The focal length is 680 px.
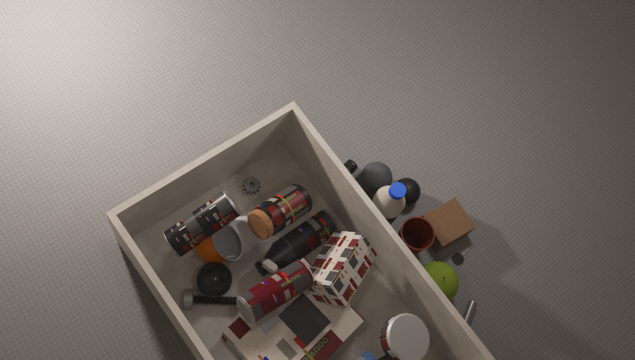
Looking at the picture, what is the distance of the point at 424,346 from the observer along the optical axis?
47.19 inches

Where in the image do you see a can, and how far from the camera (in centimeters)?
[201, 223], 117.6 centimeters

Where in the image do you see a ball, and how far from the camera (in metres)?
(375,176), 1.385 metres

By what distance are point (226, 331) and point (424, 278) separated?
1.201 feet

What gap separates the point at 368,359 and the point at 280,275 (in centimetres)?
24.4

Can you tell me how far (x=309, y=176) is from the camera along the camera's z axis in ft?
4.63

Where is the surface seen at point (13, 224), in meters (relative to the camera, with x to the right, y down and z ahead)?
(-0.578, 0.085, 1.301)

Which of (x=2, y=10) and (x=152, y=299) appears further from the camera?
(x=2, y=10)

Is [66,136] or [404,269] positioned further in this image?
[66,136]

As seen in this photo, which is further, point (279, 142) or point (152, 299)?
point (279, 142)

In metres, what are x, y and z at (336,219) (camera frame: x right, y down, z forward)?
(0.039, 0.081, 1.403)

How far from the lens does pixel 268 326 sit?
1237 millimetres

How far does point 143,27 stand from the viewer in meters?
1.50

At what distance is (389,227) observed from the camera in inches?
48.60

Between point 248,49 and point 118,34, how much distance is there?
0.928ft

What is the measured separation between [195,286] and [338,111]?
48.9cm

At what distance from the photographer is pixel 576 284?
1.44m

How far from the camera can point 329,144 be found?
146.6cm

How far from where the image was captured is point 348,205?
4.325ft
